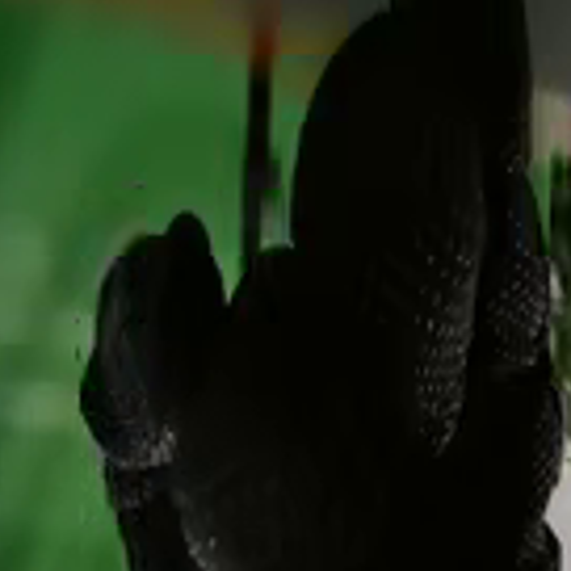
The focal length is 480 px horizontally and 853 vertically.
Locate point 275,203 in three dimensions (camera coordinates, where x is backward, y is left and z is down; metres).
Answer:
(-0.443, 0.008, -0.042)

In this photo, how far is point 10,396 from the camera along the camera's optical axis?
4.249 ft

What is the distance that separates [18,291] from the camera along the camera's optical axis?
4.194 ft

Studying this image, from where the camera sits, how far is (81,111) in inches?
49.72

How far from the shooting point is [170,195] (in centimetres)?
129.2

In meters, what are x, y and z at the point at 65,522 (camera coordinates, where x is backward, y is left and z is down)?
(-1.335, 0.577, 0.357)

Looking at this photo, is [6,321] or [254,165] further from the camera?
[6,321]

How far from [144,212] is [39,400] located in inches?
15.03

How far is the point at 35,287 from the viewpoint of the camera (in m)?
1.283

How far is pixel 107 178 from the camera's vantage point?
1280mm

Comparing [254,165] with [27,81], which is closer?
[254,165]

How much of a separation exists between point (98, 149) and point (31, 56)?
186mm

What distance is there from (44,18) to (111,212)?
11.50 inches

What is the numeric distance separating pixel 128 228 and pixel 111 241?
4.5cm

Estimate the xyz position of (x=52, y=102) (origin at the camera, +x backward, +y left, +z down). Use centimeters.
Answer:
(-125.5, 56.0, -24.9)

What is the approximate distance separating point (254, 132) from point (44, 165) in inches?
39.34

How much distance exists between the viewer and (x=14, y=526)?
1323 mm

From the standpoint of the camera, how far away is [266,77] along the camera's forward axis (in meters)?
0.431

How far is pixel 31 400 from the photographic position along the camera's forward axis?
130.3 centimetres

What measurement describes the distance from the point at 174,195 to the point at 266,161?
899mm
